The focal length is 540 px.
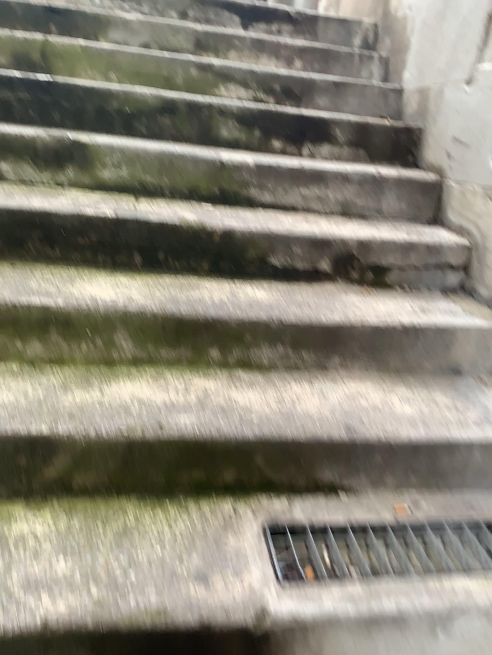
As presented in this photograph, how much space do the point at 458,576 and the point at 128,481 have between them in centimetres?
66

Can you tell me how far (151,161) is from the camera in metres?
1.81

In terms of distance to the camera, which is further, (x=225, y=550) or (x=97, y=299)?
(x=97, y=299)

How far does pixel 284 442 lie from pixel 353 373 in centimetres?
35

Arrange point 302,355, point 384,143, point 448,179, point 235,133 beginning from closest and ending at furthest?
point 302,355 < point 448,179 < point 235,133 < point 384,143

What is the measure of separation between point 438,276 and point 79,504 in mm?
1255

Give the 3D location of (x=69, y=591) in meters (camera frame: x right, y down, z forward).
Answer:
(-0.29, 0.45, 0.90)

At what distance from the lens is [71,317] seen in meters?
1.29

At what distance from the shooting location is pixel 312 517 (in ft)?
3.72

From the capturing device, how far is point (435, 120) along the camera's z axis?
206 cm

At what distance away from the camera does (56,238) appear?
4.98 feet

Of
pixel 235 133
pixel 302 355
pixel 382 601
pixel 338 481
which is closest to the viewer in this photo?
pixel 382 601

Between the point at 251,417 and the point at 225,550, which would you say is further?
the point at 251,417

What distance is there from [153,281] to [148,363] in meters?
0.25

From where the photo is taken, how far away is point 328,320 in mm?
1419

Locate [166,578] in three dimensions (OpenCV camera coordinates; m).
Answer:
(-0.14, 0.45, 0.94)

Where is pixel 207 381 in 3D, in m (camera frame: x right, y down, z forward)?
(-0.09, 0.15, 1.31)

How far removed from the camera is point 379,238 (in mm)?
1702

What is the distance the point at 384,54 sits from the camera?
2.66 metres

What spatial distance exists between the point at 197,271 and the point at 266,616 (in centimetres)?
96

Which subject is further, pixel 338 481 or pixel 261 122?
pixel 261 122

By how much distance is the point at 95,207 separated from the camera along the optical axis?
157 centimetres

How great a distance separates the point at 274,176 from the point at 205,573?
133cm
